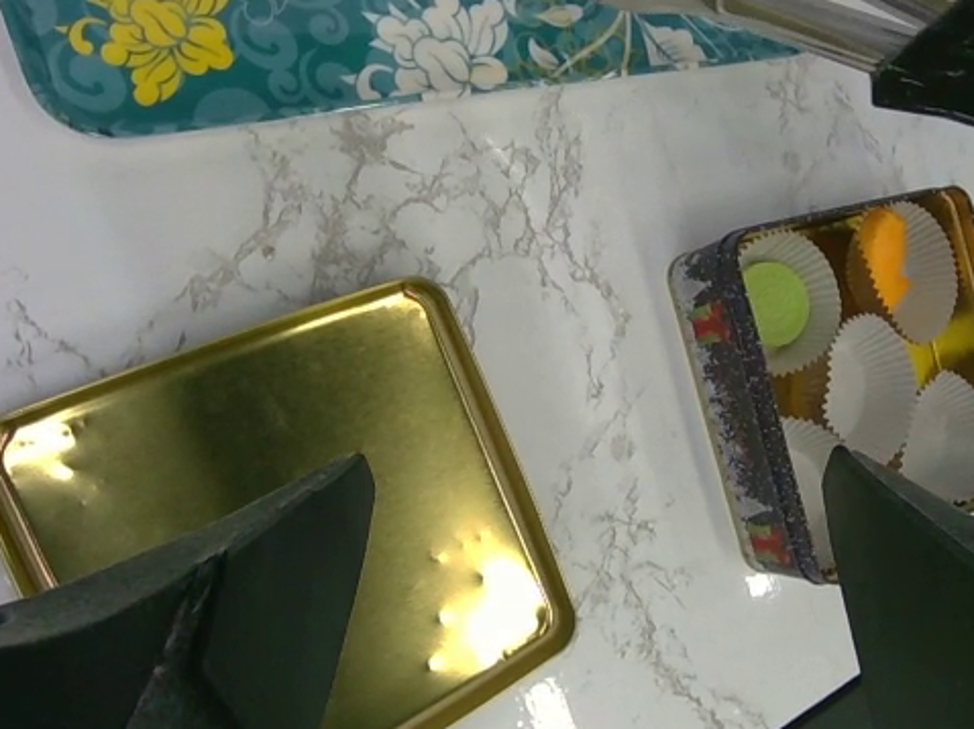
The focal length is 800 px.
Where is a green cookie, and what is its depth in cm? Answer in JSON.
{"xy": [779, 296], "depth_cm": 41.1}
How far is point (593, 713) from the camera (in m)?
0.365
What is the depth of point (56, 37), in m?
0.287
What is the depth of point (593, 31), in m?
0.393
